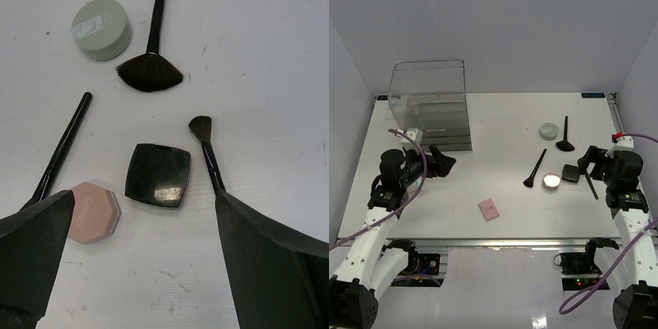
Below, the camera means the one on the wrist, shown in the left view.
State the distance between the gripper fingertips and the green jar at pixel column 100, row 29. around 27.9 cm
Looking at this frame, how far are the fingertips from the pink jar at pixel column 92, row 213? around 15.8 cm
